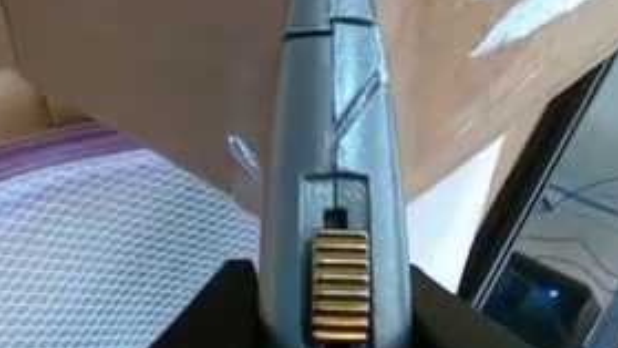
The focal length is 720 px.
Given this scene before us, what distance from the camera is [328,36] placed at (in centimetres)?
8.9

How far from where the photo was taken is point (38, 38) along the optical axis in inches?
7.77

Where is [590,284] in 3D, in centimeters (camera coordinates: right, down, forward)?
(104.9, 41.6, 276.5)

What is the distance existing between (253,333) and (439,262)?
13.69 inches

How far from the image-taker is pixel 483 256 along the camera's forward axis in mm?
500

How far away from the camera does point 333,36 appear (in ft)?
0.292

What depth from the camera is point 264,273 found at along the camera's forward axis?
0.264 feet

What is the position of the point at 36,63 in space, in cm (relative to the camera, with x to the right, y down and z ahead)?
(-8.0, -3.2, 20.4)

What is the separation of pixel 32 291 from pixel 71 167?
0.040 m

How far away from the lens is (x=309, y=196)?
0.082m

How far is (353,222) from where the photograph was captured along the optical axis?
8.1 centimetres

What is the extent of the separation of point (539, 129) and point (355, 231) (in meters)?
0.465

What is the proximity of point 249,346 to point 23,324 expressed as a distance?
163mm

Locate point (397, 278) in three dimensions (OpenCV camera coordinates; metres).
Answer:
(0.010, 0.012, 0.081)

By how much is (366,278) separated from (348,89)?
0.023 m

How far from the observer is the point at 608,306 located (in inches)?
105.10

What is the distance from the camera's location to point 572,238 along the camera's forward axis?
292.9cm
